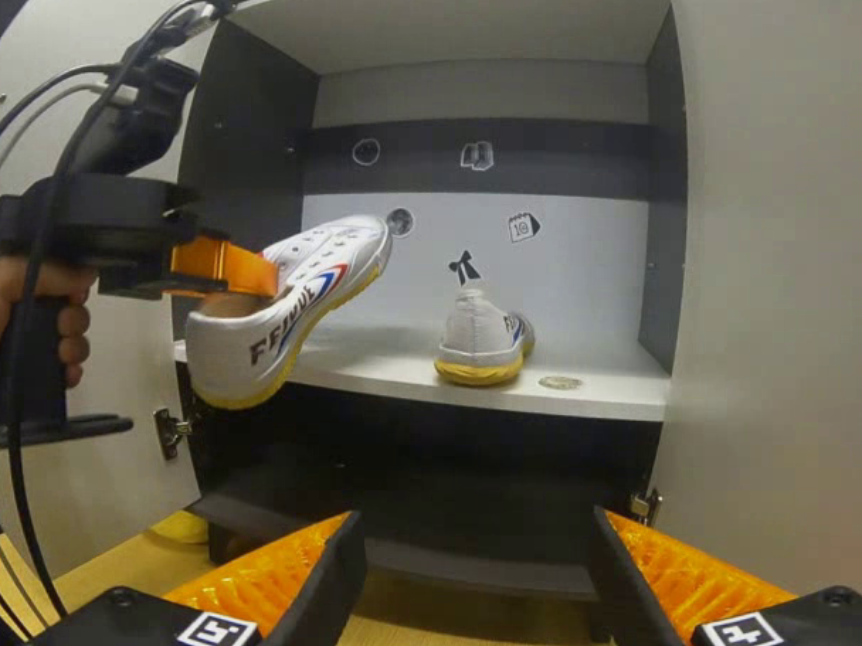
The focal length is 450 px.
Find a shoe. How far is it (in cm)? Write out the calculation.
Pixel: (487, 346)
Endpoints: (445, 326), (524, 359)
Span in the image = √((524 − 445)² + (359 − 326)²) = 86 px
Real span ≈ 6.7 cm
Distance = focal length × real span / span in the image = 450 × 6.7 / 86 = 35.1 cm
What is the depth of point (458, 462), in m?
0.571
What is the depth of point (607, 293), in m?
0.578
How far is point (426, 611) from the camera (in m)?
0.401
